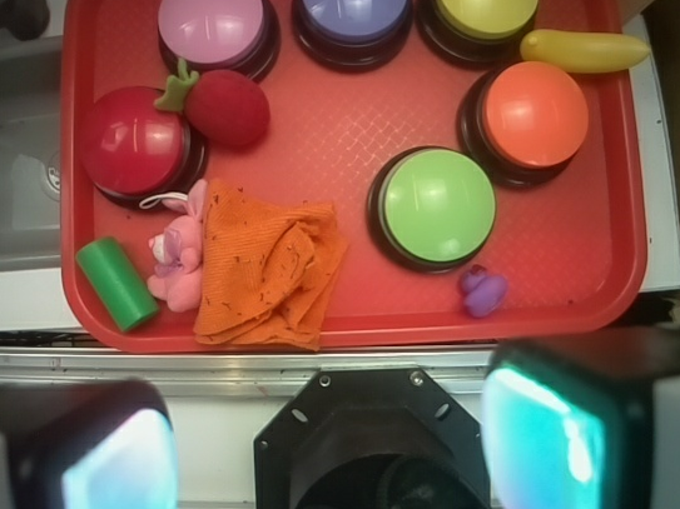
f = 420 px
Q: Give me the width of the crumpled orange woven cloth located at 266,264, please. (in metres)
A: Maybe 0.088 metres.
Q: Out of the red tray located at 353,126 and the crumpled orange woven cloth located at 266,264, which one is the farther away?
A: My answer is the red tray.
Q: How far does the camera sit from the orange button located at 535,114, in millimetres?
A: It's 270 millimetres away.
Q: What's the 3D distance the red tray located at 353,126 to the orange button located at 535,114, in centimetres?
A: The distance is about 12.3 centimetres.
